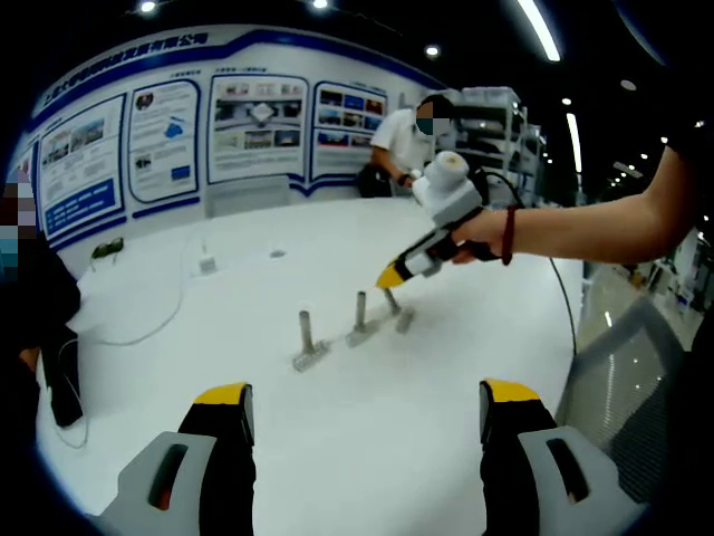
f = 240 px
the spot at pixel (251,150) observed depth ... 176.9 centimetres
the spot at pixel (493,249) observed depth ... 25.1 centimetres
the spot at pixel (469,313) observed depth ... 36.8 centimetres
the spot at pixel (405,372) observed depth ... 25.7 centimetres
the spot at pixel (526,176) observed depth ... 269.8 centimetres
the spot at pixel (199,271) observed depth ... 44.2 centimetres
